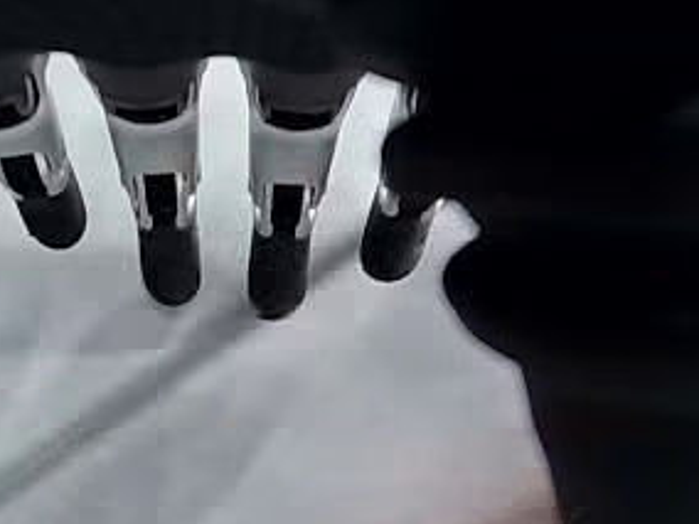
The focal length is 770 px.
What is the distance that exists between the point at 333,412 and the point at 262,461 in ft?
0.103

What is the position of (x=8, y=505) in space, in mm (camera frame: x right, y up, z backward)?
(-123, -86, -257)

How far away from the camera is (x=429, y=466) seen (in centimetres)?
26.6

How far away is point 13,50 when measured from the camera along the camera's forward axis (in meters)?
0.089

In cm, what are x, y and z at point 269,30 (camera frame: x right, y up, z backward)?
(-0.8, 2.1, -8.0)

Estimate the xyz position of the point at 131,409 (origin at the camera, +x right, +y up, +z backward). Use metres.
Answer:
(-0.072, -0.048, -0.246)

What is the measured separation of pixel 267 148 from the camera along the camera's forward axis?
165 millimetres

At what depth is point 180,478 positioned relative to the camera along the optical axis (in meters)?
0.259

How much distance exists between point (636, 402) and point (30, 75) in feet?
0.326

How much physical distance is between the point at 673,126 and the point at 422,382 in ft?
0.674

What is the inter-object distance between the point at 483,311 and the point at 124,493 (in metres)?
0.225

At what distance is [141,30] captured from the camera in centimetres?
8.1

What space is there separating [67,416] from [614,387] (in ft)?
0.723

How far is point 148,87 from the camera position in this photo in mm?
126

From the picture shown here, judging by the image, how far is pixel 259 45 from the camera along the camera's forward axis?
0.082m

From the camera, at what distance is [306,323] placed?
240 millimetres

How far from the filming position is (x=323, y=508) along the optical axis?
0.270m

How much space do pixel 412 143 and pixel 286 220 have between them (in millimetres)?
125
